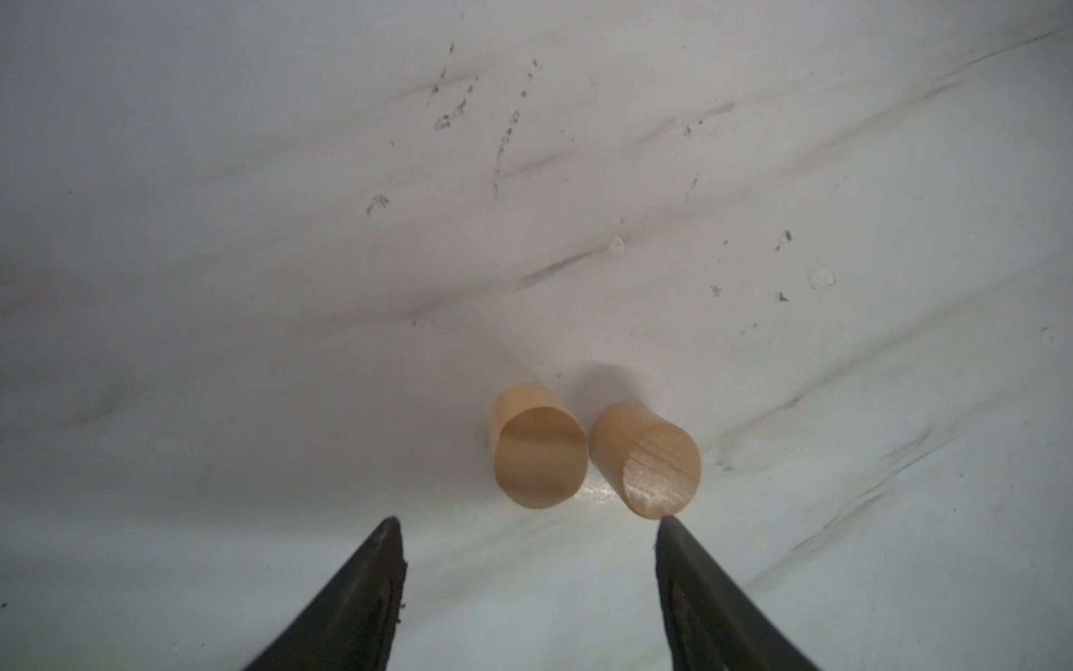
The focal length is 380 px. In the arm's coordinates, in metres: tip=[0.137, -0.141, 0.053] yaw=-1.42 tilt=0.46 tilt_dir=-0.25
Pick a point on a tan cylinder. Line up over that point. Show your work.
Tan cylinder: at (646, 455)
Spot straight below the gripper: (516, 506)
Error right in the image ≈ 0.041 m
Error up in the image ≈ 0.011 m
Image right, in the arm's axes = (cos(yaw), sin(yaw)) = (cos(-1.42), sin(-1.42)) = (0.150, -0.989)
Image up, in the arm's axes = (-sin(yaw), cos(yaw)) = (0.989, 0.150)
Move = error right × image right + error up × image up = 0.041 × (0.150, -0.989) + 0.011 × (0.989, 0.150) = (0.017, -0.039) m
Target = tip + move = (0.137, -0.141) + (0.017, -0.039) = (0.154, -0.180) m
Length of the move = √(0.017² + (-0.039)²) = 0.043 m
Lined up to begin with (within 0.02 m)? 0.043 ≥ 0.02, so no
